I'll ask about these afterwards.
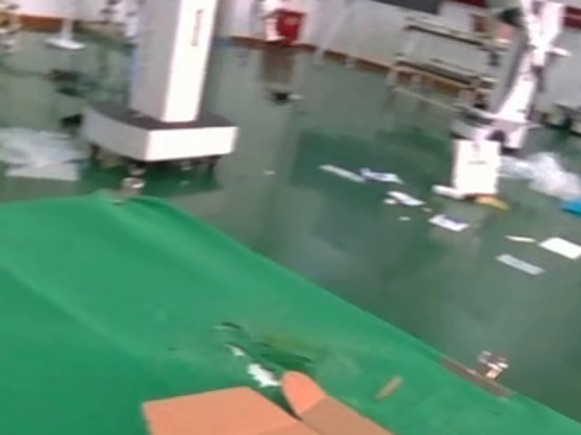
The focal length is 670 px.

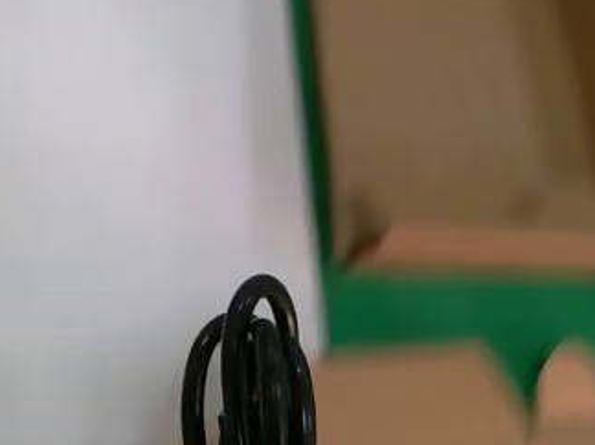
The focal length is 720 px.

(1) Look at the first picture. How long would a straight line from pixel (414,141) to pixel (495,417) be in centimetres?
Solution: 442.6 cm
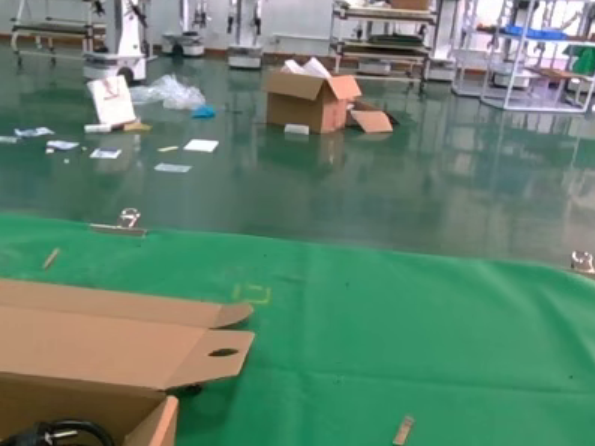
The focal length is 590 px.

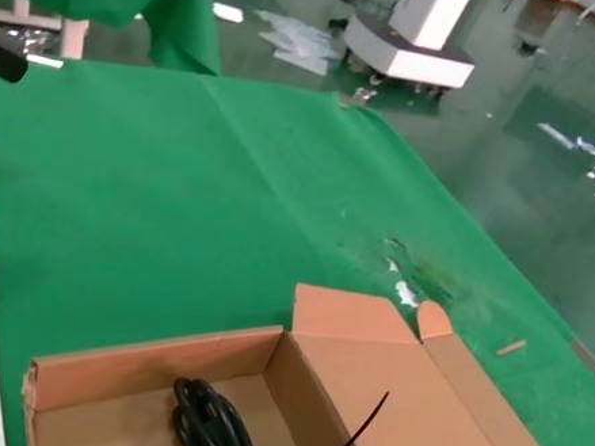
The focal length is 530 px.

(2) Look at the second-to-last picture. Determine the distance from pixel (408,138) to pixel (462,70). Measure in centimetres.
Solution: 171.4 cm
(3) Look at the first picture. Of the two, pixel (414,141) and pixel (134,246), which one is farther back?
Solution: Pixel (414,141)
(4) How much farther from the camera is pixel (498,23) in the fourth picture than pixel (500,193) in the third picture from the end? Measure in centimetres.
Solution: 477.2 cm
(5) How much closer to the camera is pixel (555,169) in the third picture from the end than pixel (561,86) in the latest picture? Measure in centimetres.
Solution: 396.9 cm
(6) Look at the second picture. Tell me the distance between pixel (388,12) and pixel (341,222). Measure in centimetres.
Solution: 16.6 cm
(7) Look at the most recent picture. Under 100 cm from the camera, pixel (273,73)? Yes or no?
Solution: No
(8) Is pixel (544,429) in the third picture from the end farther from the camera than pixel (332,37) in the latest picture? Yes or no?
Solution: No
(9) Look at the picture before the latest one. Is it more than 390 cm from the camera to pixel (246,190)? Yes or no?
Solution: No
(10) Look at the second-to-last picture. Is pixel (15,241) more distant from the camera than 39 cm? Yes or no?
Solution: Yes
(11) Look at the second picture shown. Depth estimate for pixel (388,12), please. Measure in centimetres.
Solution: 46.3 cm
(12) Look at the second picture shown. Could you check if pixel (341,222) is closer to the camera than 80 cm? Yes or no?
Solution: Yes
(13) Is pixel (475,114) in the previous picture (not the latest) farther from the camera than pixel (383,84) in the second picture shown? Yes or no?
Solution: Yes
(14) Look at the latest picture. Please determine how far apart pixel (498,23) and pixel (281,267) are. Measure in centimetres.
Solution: 535.6 cm
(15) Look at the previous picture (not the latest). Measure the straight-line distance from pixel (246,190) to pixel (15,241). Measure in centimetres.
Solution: 242.4 cm
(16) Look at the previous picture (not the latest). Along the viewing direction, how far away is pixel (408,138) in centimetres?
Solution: 413.3 cm
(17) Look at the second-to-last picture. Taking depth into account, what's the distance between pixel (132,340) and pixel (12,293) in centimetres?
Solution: 18.4 cm
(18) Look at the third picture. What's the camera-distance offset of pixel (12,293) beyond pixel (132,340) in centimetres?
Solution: 10.0 cm
